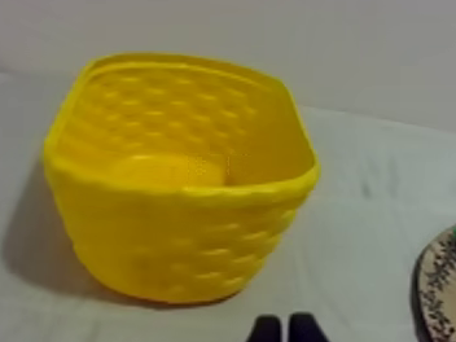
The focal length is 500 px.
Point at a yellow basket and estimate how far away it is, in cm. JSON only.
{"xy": [183, 170], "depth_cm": 50.6}
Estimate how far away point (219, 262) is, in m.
0.34
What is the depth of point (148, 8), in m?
0.60
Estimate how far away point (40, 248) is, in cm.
38.5
